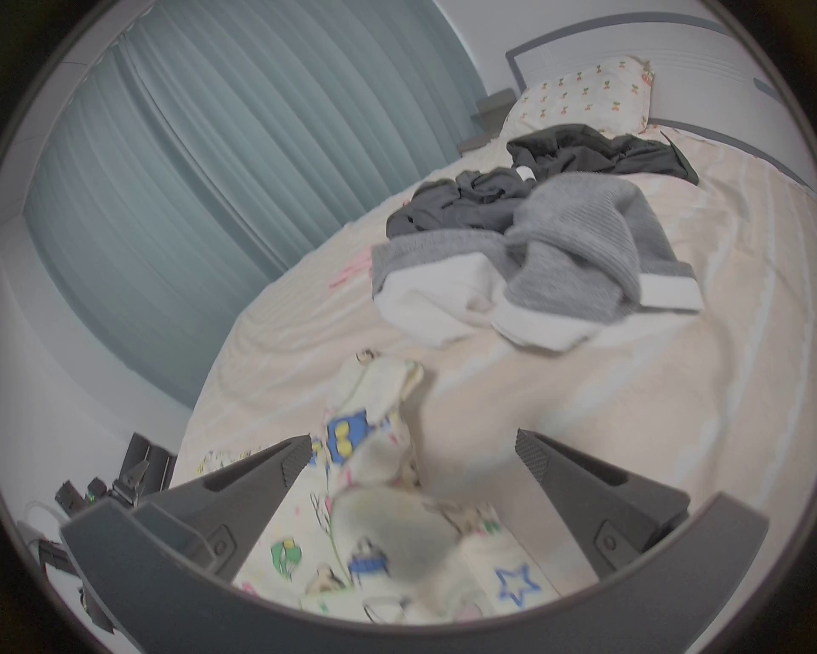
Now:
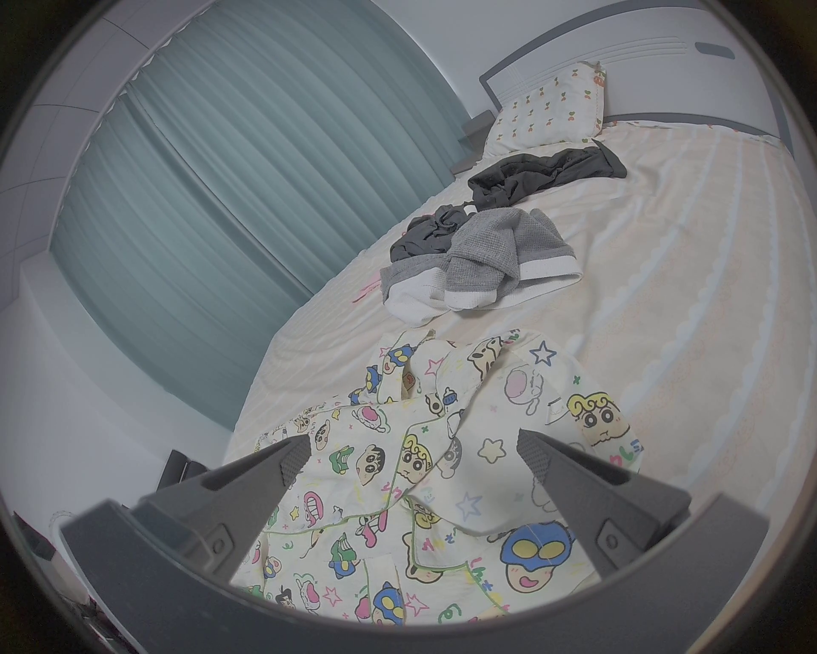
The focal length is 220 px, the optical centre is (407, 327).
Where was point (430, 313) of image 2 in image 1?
[458, 332]
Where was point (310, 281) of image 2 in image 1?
[287, 255]
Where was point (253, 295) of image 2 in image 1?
[220, 266]
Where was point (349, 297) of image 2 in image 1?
[327, 279]
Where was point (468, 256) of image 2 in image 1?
[571, 244]
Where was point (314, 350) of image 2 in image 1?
[274, 348]
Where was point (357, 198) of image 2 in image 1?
[349, 163]
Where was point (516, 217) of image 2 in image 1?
[632, 195]
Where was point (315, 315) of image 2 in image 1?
[284, 297]
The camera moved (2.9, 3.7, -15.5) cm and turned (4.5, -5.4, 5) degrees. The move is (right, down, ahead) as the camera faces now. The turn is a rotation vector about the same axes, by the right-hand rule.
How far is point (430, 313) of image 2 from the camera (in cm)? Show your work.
In image 1: (458, 332)
Lens distortion: small
Corrected for the turn = (458, 332) rotated by (-4.5, 5.4, -5) degrees = (482, 344)
Shift in x = 482 - 430 = 52 px
Pixels from centre = 482 - 407 = 75 px
Depth = (focal length * move right - pixels from centre * move ahead) / shift = (220 * 2.9 - 75 * (-15.5)) / 52 = (638 - (-1162.5)) / 52 = 1800.5 / 52 = 34.6 cm
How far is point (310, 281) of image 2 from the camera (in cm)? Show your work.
In image 1: (287, 255)
Lens distortion: too large to triangulate
Depth: about 138.9 cm
